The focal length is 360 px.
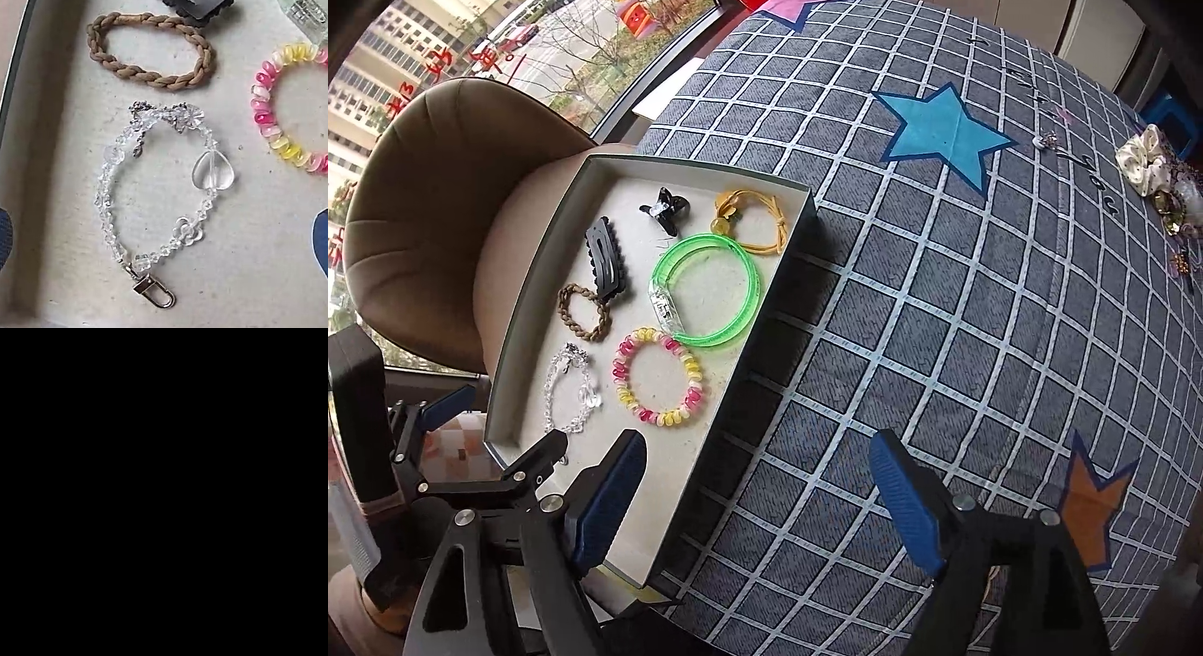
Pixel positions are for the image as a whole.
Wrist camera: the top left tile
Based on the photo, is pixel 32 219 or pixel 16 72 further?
pixel 32 219

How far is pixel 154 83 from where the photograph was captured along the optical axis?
0.18 metres

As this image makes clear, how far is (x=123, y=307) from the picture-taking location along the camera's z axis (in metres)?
0.18

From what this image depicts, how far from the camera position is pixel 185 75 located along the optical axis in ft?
0.57

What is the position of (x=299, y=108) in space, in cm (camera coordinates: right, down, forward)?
(6.9, -2.6, 17.4)

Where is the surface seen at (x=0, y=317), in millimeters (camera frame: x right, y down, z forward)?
(-86, 85, 170)

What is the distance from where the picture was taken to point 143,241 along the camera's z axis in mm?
181

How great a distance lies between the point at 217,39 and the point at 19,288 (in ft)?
0.57

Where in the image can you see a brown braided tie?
[152, 50]

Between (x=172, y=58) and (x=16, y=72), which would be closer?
(x=16, y=72)

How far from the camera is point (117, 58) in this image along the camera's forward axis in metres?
0.18

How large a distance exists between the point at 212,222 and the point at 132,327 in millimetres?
72

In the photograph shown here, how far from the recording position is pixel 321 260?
103 millimetres

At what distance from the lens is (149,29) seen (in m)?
0.18

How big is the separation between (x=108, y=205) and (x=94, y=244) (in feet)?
0.07

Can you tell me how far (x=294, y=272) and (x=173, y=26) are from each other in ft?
0.46

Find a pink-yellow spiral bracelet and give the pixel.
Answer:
[321,108]

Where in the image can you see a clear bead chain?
(158, 174)

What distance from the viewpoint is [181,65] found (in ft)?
0.59
